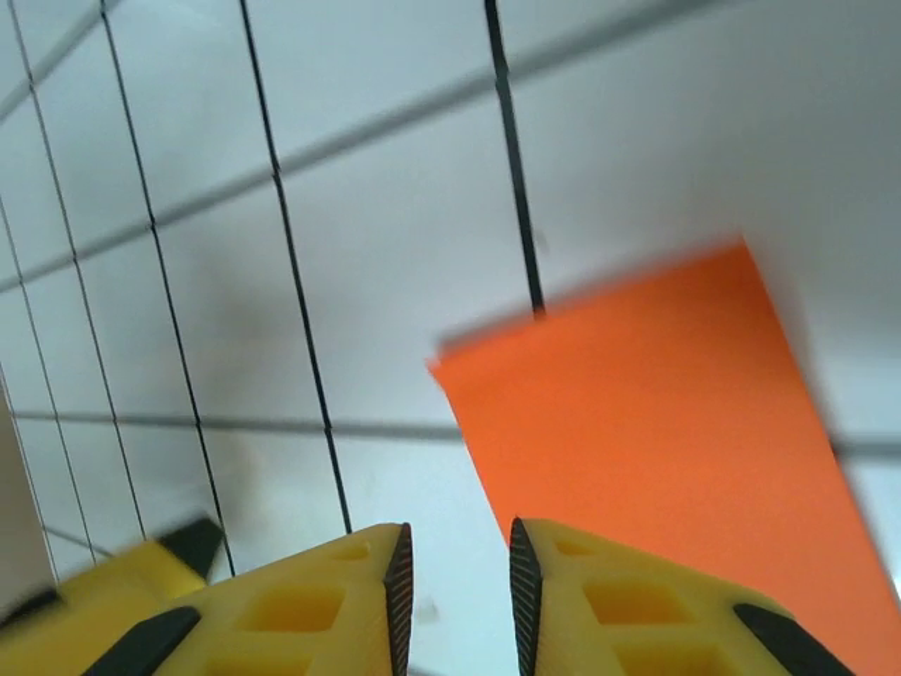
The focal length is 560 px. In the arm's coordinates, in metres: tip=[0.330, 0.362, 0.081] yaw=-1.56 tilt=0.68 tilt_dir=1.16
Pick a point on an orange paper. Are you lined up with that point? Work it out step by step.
Orange paper: at (642, 416)
Spot straight below the gripper: (618, 427)
Offset right in the image ≈ 0.006 m
Offset up in the image ≈ 0.004 m
Image right, in the arm's axes = (cos(yaw), sin(yaw)) = (cos(-1.56), sin(-1.56)) = (0.011, -1.000)
Image up, in the arm's axes = (-sin(yaw), cos(yaw)) = (1.000, 0.011)
Move = offset right × image right + offset up × image up = 0.006 × (0.011, -1.000) + 0.004 × (1.000, 0.011) = (0.004, -0.006) m
Target = tip + move = (0.330, 0.362) + (0.004, -0.006) = (0.334, 0.356) m
Distance to move = √(0.004² + (-0.006)²) = 0.007 m
Lined up (within 0.02 m)? 0.007 < 0.02, so yes
